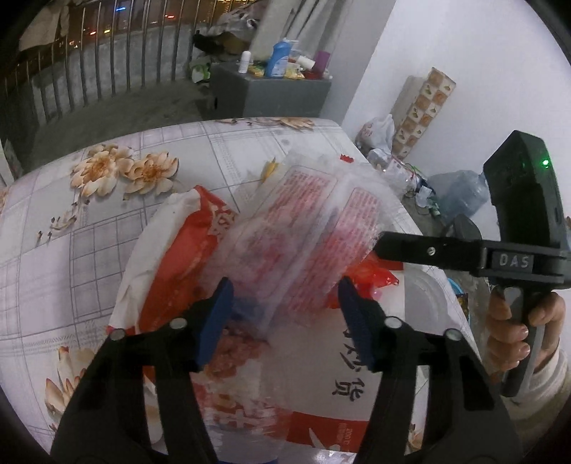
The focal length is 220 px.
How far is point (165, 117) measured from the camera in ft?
3.770

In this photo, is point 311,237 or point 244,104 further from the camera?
point 244,104

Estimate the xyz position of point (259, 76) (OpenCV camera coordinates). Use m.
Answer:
(-0.115, -0.630, 0.754)

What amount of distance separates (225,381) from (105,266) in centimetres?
14.3

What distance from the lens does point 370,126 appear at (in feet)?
4.140

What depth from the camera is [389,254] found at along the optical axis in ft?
0.427

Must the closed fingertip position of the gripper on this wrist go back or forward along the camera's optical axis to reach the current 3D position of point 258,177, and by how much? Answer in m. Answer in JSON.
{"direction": "forward", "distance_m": 0.126}

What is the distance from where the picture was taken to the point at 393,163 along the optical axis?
1185 mm

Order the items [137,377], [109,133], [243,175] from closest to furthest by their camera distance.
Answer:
[137,377] → [243,175] → [109,133]

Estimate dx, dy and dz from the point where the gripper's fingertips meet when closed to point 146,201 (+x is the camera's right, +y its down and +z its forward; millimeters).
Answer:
(-148, -62, 65)

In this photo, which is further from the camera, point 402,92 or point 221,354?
point 402,92

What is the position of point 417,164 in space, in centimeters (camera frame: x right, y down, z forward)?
(98.2, -47.5, 139.6)

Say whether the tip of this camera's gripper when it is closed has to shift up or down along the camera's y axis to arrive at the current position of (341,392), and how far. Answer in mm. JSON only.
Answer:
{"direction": "down", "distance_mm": 67}

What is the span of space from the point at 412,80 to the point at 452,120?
39.8cm

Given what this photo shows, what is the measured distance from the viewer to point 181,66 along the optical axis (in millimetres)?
1479

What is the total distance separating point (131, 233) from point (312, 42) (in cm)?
146.1

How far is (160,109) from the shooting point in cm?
119.6

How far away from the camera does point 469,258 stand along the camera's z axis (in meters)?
0.088

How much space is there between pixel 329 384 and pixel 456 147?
162.2 cm

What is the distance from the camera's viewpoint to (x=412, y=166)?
4.723 feet

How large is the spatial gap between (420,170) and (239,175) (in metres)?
1.606

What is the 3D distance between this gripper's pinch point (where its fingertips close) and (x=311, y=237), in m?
0.032

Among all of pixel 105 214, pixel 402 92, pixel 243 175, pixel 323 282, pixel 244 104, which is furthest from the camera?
pixel 402 92

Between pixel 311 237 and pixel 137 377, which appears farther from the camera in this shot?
pixel 311 237

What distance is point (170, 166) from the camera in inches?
8.98

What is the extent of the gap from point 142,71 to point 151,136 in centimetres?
198.2

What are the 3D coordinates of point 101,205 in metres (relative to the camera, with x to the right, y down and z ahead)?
(-0.203, -0.023, 0.174)
